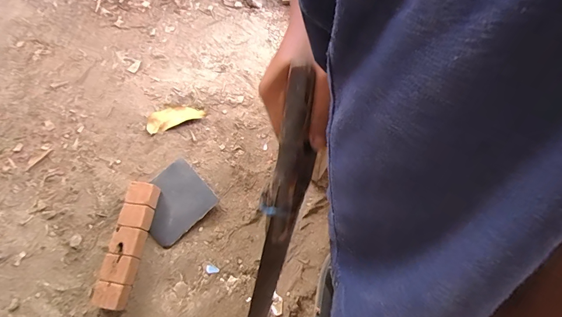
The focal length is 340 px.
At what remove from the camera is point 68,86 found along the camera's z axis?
27.34 inches

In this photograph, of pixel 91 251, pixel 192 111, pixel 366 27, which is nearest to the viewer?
pixel 366 27

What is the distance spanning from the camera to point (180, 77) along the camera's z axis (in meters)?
0.696

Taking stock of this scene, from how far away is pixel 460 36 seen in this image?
0.304ft

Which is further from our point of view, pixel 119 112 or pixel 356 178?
pixel 119 112

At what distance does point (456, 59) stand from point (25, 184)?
70.6 centimetres

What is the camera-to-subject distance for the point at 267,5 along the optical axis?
790mm

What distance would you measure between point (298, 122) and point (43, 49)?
2.380 feet

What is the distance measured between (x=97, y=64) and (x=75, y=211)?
31.6 centimetres

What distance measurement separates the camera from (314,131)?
0.876 ft

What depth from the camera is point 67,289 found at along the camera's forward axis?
0.523 m

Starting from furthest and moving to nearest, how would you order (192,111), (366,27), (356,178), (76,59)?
(76,59), (192,111), (356,178), (366,27)

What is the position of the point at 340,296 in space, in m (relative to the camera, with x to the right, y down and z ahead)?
(0.040, 0.092, 0.226)

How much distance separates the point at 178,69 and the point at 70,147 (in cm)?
24.6

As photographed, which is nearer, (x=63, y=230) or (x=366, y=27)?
(x=366, y=27)

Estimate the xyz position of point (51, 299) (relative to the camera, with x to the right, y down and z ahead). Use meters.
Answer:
(-0.337, 0.207, 0.515)

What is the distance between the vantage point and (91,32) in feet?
2.538

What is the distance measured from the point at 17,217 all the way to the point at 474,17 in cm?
69.2

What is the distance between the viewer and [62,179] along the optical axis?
60.6 cm

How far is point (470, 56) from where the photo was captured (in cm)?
9.1

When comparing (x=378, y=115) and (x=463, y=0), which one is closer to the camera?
(x=463, y=0)

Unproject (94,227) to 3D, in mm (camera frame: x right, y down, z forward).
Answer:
(-298, 112, 562)

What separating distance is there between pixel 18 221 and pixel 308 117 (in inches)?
21.82
